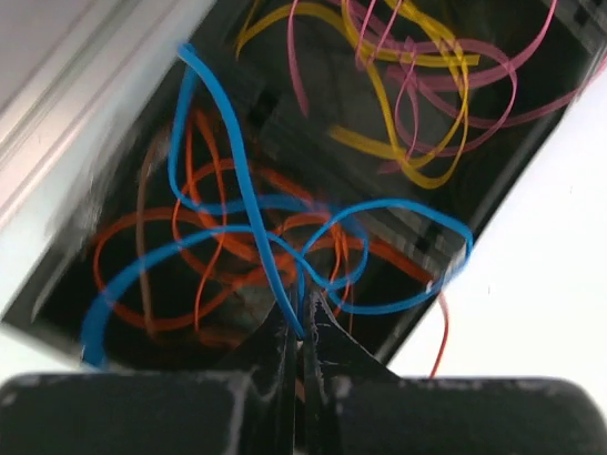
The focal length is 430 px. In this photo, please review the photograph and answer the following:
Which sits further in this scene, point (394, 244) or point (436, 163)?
point (436, 163)

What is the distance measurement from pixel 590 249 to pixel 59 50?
1.211ft

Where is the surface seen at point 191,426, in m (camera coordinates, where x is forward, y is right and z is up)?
(0.032, -0.008, -0.015)

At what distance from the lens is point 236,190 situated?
0.238 meters

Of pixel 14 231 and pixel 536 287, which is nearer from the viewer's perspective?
pixel 14 231

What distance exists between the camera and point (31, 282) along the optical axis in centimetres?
15.7

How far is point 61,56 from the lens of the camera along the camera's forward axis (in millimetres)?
249

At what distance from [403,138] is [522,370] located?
195 mm

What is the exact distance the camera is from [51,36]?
0.240 m

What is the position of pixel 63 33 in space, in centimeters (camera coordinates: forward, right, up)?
(24.7, -13.5, 10.9)

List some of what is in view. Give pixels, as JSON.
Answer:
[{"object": "blue cable", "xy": [238, 183]}]

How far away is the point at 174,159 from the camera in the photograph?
227 mm

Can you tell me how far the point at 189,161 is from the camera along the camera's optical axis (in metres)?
0.230

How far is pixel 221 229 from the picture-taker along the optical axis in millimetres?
240

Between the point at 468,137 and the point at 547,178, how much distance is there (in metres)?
0.072

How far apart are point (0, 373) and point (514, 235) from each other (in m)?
0.322

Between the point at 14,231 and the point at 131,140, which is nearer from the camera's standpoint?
the point at 131,140

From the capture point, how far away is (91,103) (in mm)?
262
